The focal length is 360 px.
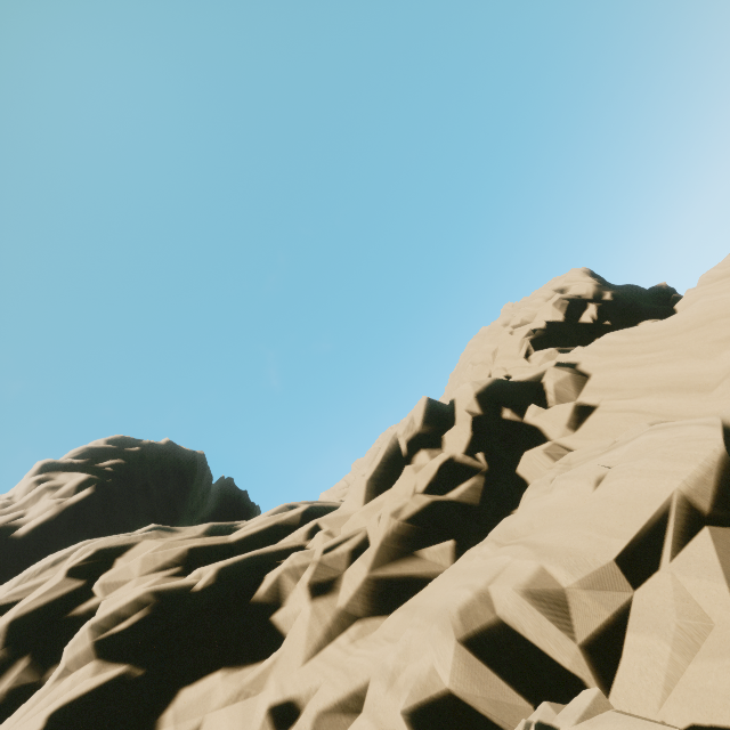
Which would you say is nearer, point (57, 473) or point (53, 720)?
point (53, 720)

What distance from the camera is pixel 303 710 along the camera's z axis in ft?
22.2

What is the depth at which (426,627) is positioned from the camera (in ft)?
20.9

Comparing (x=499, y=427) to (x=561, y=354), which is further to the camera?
(x=561, y=354)

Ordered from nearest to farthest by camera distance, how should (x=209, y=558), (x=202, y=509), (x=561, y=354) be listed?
(x=209, y=558) < (x=561, y=354) < (x=202, y=509)

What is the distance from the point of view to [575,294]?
2125cm

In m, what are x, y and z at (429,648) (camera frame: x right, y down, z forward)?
(1.00, 4.41, 5.68)

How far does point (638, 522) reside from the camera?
5.33 meters

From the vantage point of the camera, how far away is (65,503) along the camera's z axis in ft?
93.8

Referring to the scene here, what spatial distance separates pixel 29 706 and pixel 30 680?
1476 millimetres

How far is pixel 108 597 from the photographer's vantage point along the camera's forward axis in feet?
36.5

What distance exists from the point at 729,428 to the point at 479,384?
7.28 meters

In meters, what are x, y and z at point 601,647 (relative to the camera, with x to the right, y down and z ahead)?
(3.13, 3.73, 4.83)

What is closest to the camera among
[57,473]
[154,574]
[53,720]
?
[53,720]

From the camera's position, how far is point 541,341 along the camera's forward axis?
56.9 ft

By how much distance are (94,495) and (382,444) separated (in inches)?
1146

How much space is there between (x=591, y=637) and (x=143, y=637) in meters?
10.4

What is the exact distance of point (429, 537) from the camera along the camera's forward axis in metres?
9.49

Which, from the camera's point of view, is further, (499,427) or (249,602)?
(499,427)

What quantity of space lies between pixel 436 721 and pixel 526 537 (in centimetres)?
320

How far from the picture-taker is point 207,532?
547 inches

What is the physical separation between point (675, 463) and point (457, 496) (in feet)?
18.8

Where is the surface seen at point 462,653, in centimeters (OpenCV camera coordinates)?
(138, 406, 515)
